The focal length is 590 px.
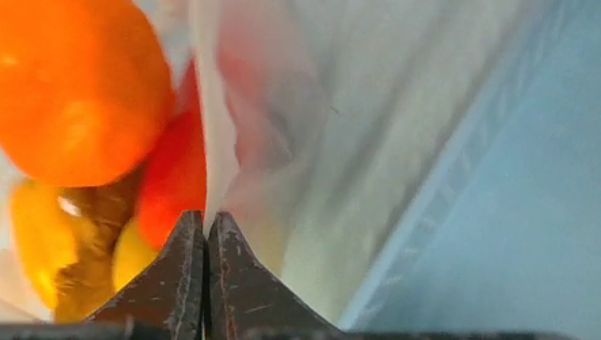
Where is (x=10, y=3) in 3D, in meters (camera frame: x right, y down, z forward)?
(-0.097, -0.056, 0.182)

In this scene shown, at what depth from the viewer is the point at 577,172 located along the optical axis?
0.294 metres

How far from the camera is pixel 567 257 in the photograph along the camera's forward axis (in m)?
0.290

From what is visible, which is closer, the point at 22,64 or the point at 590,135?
the point at 22,64

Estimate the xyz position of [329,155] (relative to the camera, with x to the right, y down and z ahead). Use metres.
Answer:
(0.014, -0.008, 0.325)

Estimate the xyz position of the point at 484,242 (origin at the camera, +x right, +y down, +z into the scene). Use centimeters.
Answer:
(8.7, 3.5, 29.9)

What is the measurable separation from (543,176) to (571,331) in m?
0.071

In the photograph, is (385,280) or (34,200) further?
(385,280)

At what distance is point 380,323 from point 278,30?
0.556ft

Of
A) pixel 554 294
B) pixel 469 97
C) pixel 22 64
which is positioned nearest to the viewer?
pixel 22 64

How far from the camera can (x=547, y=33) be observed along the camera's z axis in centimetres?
30.4

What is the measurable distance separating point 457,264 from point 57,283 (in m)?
0.190

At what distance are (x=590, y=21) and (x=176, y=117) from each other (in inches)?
8.30

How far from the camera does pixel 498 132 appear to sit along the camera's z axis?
305 mm

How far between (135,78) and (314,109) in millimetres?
155

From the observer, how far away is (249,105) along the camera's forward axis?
0.327 m

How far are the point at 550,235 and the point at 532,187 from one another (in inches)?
0.94

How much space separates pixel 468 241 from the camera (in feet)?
0.988

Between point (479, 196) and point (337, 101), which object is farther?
point (337, 101)

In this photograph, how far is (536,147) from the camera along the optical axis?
29.9 centimetres

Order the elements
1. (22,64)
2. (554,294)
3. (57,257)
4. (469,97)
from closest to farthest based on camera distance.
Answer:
(22,64)
(57,257)
(554,294)
(469,97)

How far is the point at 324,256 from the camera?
320 mm

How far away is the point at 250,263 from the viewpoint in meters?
0.106
